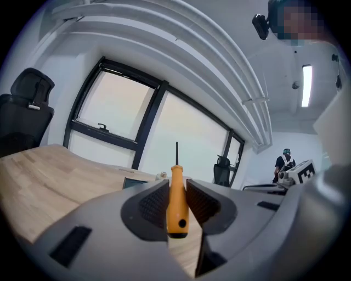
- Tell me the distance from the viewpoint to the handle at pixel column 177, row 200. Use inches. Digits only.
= 3.6
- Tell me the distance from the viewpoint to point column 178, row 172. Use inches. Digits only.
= 4.6
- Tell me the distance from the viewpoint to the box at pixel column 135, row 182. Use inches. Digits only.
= 14.1
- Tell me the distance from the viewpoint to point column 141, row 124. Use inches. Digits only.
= 34.2
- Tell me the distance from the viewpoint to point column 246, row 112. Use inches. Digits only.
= 49.7
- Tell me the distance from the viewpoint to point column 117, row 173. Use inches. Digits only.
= 18.1
